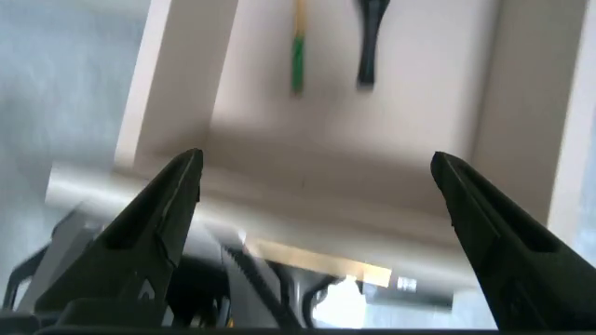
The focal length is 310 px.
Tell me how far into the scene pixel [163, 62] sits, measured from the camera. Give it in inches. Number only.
10.5
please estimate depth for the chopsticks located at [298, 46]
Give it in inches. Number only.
15.8
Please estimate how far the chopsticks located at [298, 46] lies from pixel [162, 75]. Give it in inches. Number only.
7.7
